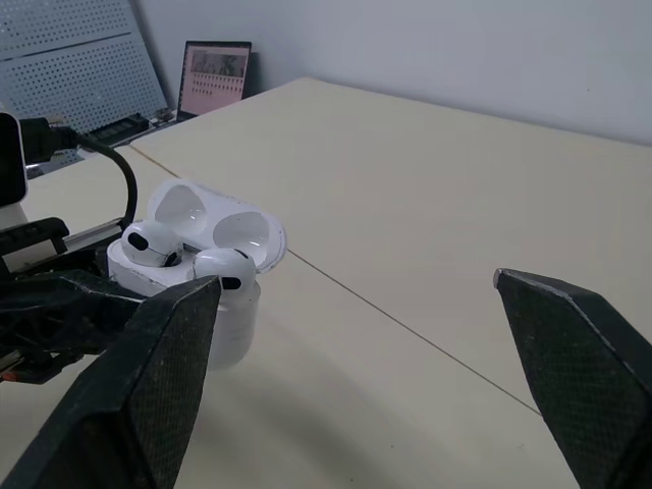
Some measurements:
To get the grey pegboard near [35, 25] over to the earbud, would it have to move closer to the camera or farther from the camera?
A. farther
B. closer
B
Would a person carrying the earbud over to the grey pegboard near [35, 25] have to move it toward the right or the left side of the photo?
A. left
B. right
A
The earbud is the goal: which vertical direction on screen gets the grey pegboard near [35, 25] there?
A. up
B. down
B
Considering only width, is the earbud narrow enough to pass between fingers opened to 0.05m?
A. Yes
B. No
A
